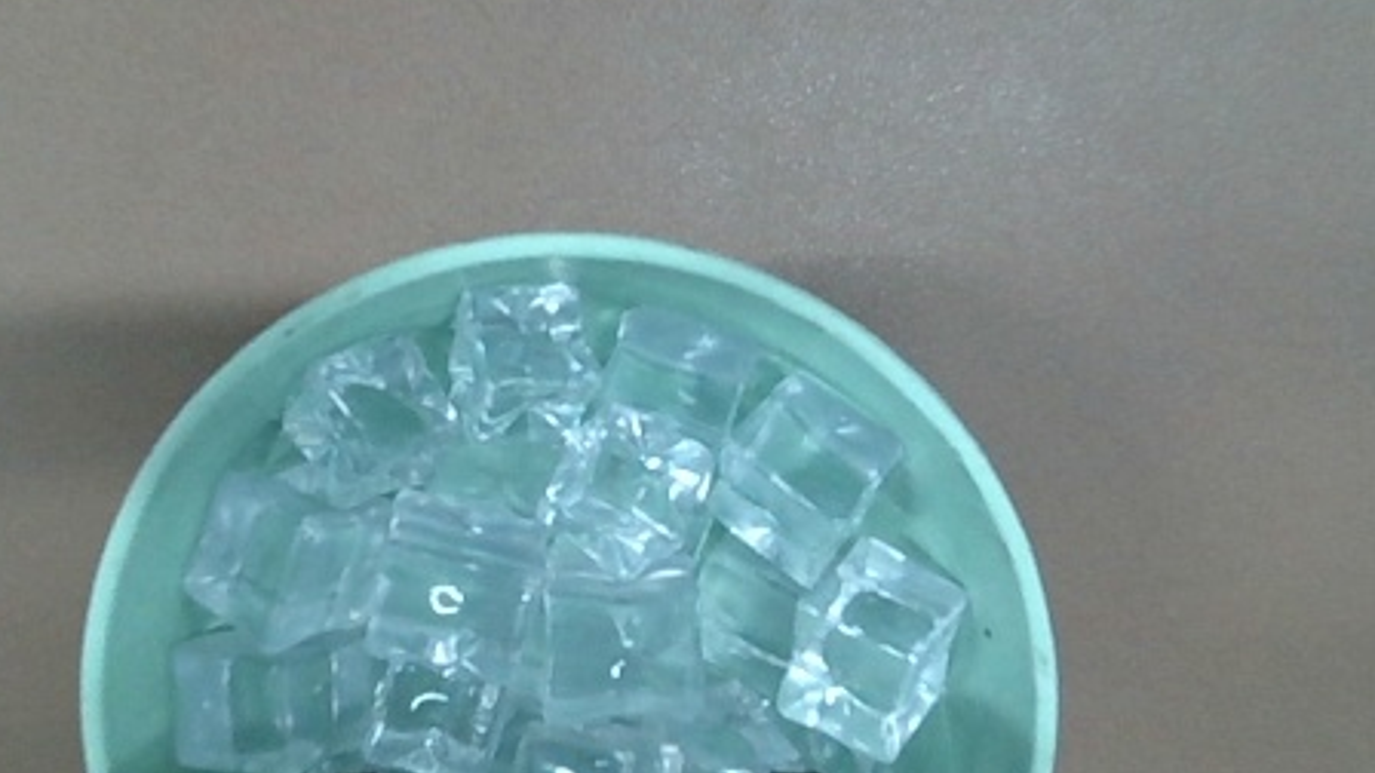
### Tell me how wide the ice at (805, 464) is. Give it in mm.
23 millimeters.

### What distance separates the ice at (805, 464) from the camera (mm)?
181 millimeters.

